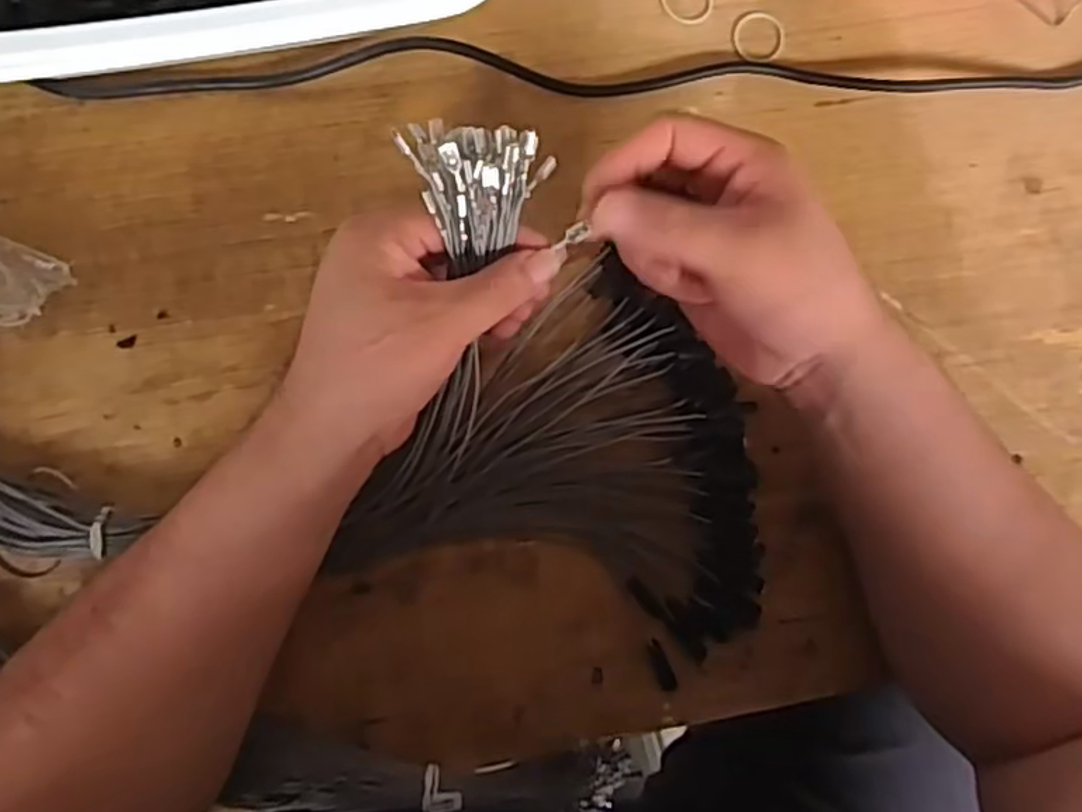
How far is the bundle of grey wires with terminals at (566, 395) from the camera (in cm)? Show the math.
Edge pixels: (404, 128), (701, 658)
True span ≈ 28.7 cm
Span in pixels = √((701 - 404)² + (658 - 128)²) = 608 px
Focal length ≈ 850 px
Distance = focal length × true span / span in pixels = 850 × 28.7 / 608 = 40.1 cm
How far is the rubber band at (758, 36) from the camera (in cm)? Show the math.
Edge pixels: (729, 36), (785, 36)
True span ≈ 3.1 cm
Span in pixels = 785 - 729 = 56 px
Distance = focal length × true span / span in pixels = 850 × 3.1 / 56 = 47.1 cm
